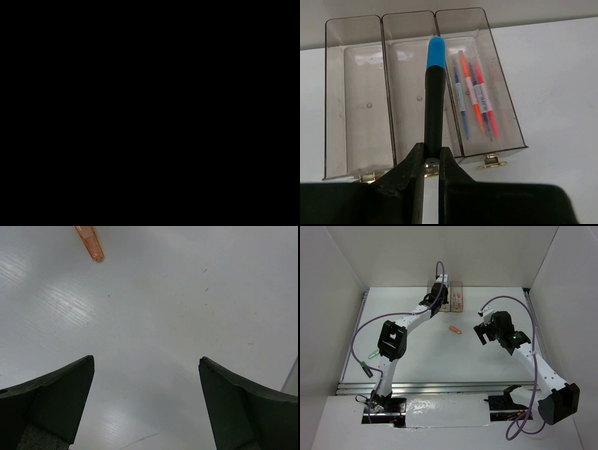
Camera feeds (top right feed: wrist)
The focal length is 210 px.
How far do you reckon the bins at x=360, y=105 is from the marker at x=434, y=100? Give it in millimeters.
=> approx. 205 mm
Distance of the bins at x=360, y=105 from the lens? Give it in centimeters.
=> approx. 32 cm
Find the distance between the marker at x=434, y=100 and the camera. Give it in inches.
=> approx. 6 in
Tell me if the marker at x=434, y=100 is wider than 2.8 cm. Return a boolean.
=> false
